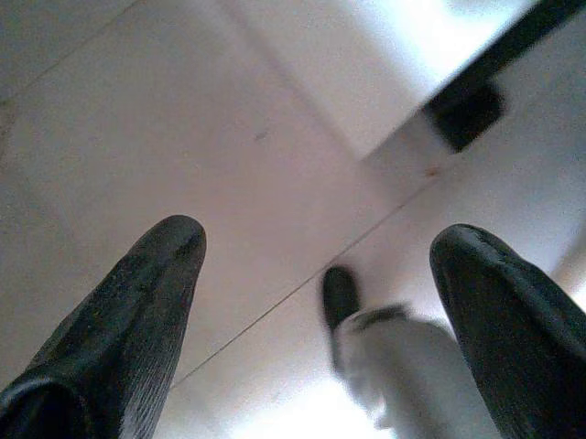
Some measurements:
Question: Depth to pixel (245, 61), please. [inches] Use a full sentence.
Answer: In camera coordinates, pixel (245, 61) has a depth of 25.0 in.

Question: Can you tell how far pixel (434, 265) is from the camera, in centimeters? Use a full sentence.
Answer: Pixel (434, 265) is at a depth of 10.2 cm.

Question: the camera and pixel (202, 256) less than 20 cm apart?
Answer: yes

